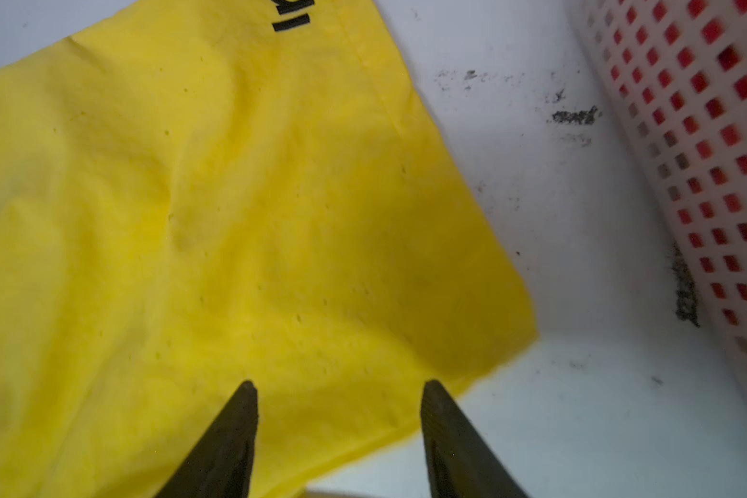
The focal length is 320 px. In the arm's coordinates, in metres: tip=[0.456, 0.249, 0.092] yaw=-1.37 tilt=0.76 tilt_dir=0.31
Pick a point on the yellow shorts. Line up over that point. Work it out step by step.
Yellow shorts: at (181, 210)
Where the gripper would land: (351, 363)
Gap right in the image ~ -0.092 m
Gap up in the image ~ 0.073 m
Image right, in the arm's axes = (cos(yaw), sin(yaw)) = (cos(-1.37), sin(-1.37)) = (0.199, -0.980)
Image up, in the arm's axes = (-sin(yaw), cos(yaw)) = (0.980, 0.199)
Move = gap right * image right + gap up * image up = -0.092 * (0.199, -0.980) + 0.073 * (0.980, 0.199) = (0.053, 0.105) m
New position = tip + move = (0.456, 0.249) + (0.053, 0.105) = (0.509, 0.354) m
Length of the move = sqrt(0.053**2 + 0.105**2) = 0.118 m
Lined up before the move (within 0.02 m)? 0.118 >= 0.02, so no
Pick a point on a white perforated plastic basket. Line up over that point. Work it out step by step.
White perforated plastic basket: at (685, 2)
Where the gripper would land: (351, 363)
Gap right in the image ~ 0.128 m
Gap up in the image ~ 0.124 m
Image right, in the arm's axes = (cos(yaw), sin(yaw)) = (cos(-1.37), sin(-1.37)) = (0.199, -0.980)
Image up, in the arm's axes = (-sin(yaw), cos(yaw)) = (0.980, 0.199)
Move = gap right * image right + gap up * image up = 0.128 * (0.199, -0.980) + 0.124 * (0.980, 0.199) = (0.147, -0.101) m
New position = tip + move = (0.456, 0.249) + (0.147, -0.101) = (0.603, 0.148) m
Length of the move = sqrt(0.147**2 + (-0.101)**2) = 0.178 m
Lined up before the move (within 0.02 m)? 0.178 >= 0.02, so no
